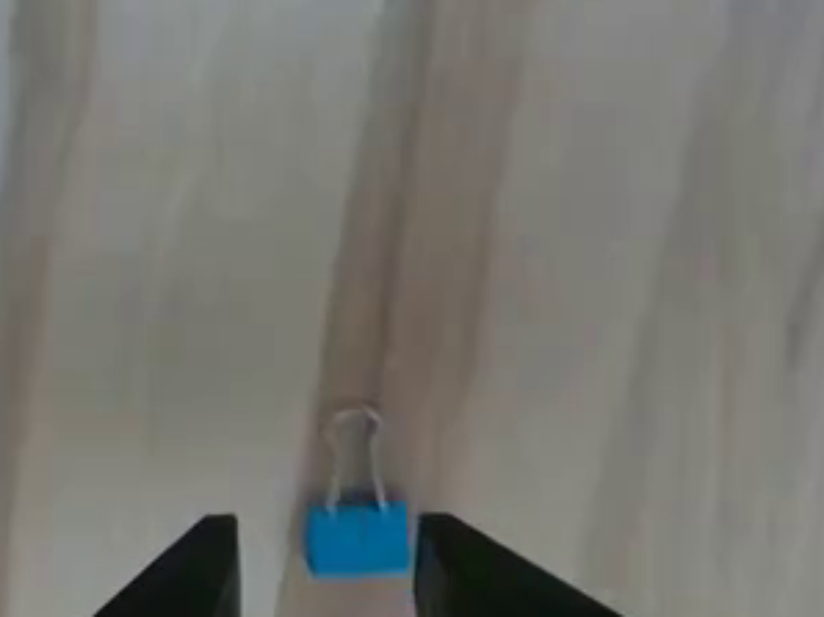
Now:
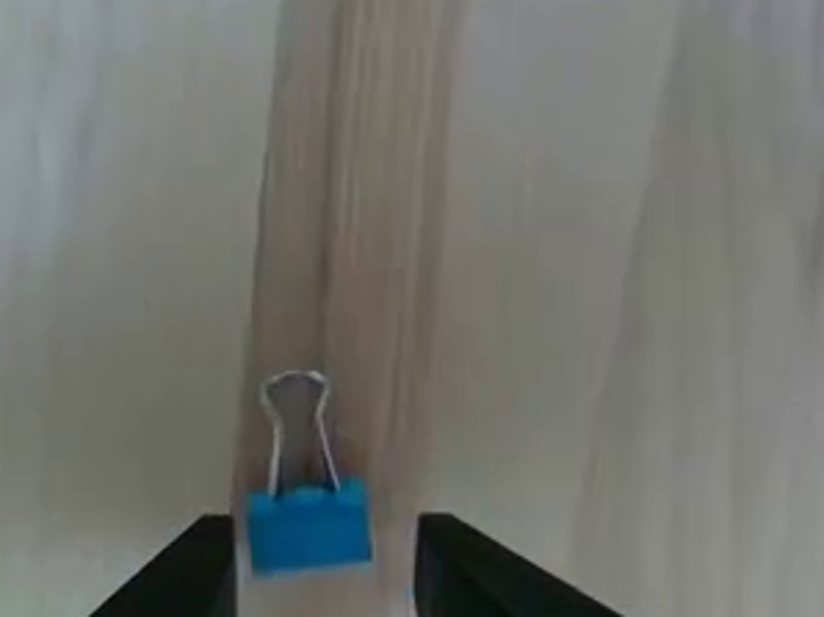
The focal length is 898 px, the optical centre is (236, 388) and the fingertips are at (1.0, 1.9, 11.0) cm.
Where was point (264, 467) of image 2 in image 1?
[324, 487]
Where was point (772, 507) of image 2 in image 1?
[754, 528]
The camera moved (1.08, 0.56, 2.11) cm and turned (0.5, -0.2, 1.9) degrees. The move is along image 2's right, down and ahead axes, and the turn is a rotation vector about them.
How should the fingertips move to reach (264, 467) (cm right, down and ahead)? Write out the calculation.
Match in image 1: (324, 487)
Lens distortion: small
Corrected for the turn = (324, 487) rotated by (-0.5, 0.2, -1.9) degrees = (331, 492)
Parallax in x = 331 - 264 = 67 px
Pixels from centre = 331 - 236 = 95 px
Depth = (focal length * move right - pixels from centre * move ahead) / parallax = (898 * 1.08 - 95 * 2.11) / 67 = (969.84 - 200.45) / 67 = 769.39 / 67 = 11.5 cm
Right of the camera = (x - centre x) * depth / focal length = (264 - 236) * 11.5 / 898 = 0.4 cm
Down from the camera = (y - centre y) * depth / focal length = (467 - 388) * 11.5 / 898 = 1.0 cm
Offset = (right, down, depth) - fingertips = (0.4, 1.0, 11.5) - (1.0, 1.9, 11.0) = (-0.6, -0.9, 0.5) cm
Between the fingers? maybe
